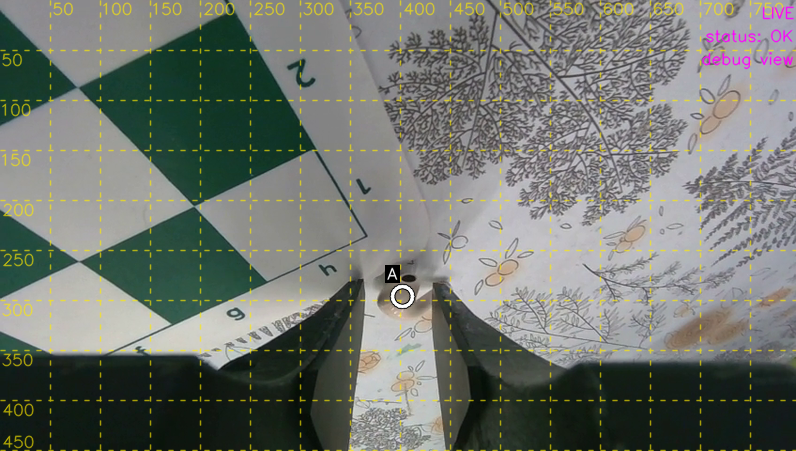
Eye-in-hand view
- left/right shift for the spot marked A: 0.3 centimeters to the right.
